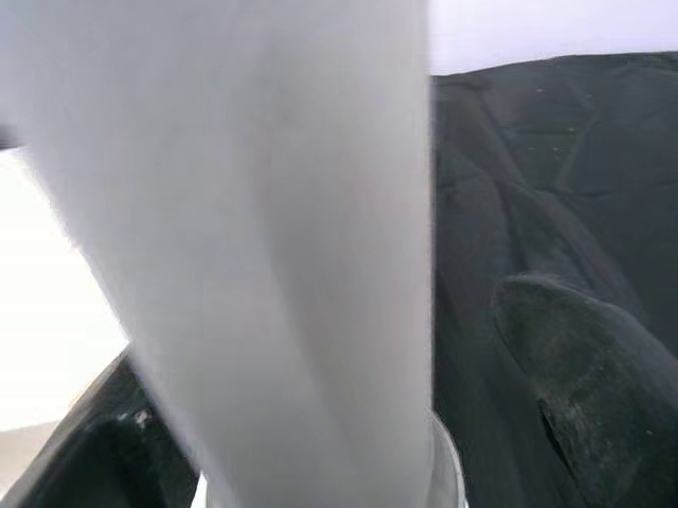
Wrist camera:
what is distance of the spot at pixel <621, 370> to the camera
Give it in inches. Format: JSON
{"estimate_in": 2.6}
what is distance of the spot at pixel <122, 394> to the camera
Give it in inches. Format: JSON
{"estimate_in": 2.6}
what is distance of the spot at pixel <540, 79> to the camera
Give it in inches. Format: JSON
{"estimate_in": 15.5}
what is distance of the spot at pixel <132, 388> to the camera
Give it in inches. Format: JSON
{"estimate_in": 2.7}
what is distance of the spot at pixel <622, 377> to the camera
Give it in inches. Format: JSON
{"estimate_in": 2.5}
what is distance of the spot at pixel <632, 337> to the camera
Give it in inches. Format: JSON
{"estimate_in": 2.6}
